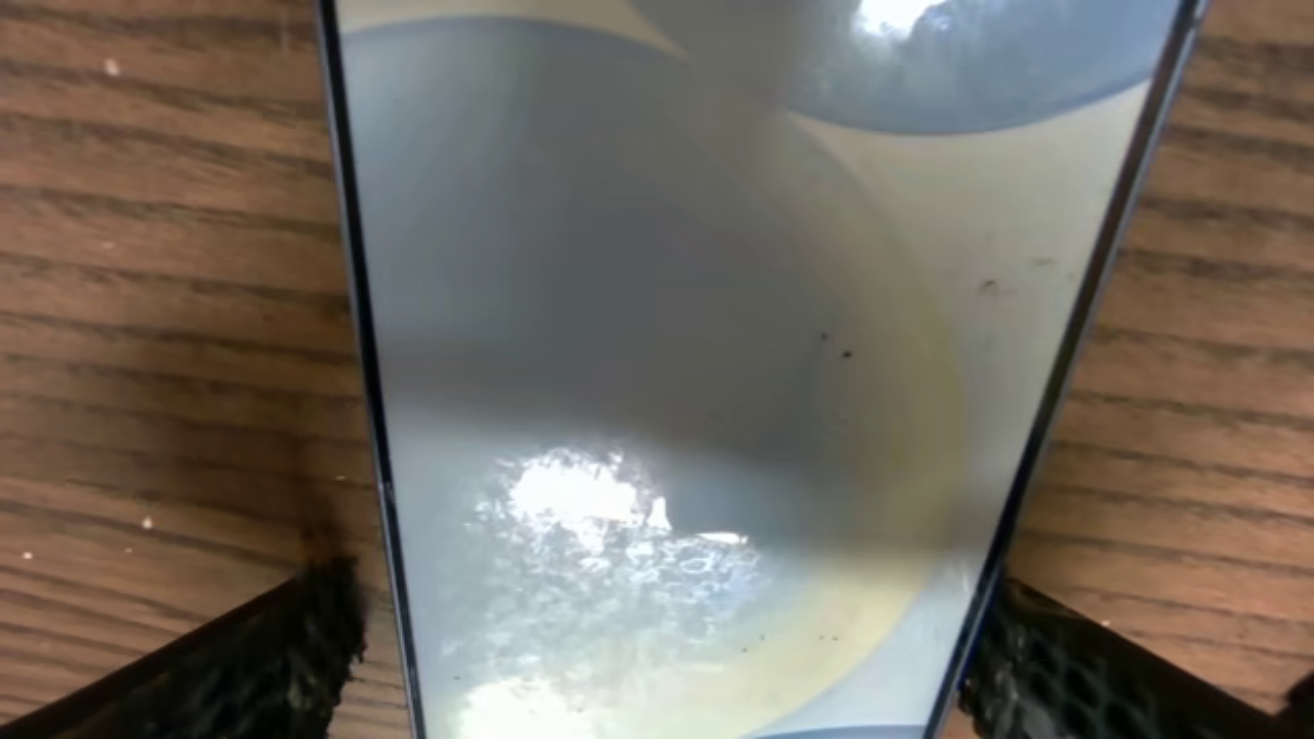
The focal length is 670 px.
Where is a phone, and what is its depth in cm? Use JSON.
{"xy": [736, 218], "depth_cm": 6.7}
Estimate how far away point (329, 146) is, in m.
0.070
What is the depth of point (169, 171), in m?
0.071
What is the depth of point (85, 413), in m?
0.083
